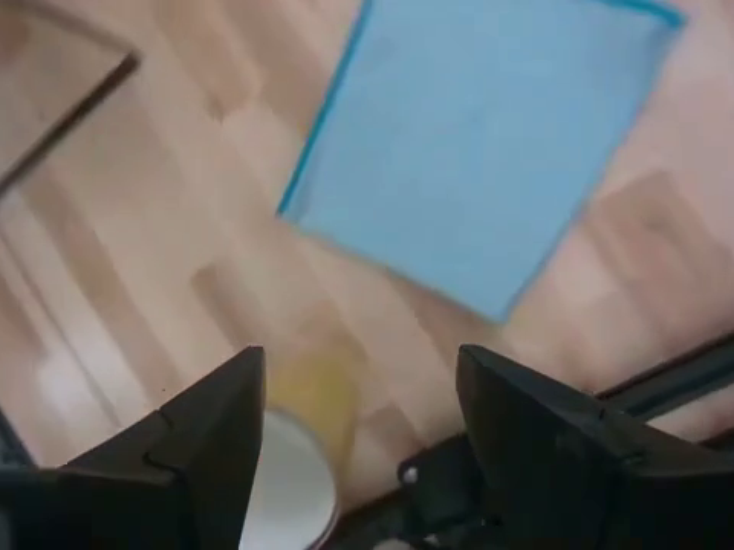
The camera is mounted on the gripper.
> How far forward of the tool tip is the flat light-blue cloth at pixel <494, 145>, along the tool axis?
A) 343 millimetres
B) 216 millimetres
B
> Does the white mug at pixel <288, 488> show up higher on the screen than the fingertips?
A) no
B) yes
A
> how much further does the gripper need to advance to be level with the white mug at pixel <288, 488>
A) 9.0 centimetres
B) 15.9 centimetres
A
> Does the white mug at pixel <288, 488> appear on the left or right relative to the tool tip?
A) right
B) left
B
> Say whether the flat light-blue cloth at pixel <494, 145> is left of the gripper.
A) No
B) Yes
A
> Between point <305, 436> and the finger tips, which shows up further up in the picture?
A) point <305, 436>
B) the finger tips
B
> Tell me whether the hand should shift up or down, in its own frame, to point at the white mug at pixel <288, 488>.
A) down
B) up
A
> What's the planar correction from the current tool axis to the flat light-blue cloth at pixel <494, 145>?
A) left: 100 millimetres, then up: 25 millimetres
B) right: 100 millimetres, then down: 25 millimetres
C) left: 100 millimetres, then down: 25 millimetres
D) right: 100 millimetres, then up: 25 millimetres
D
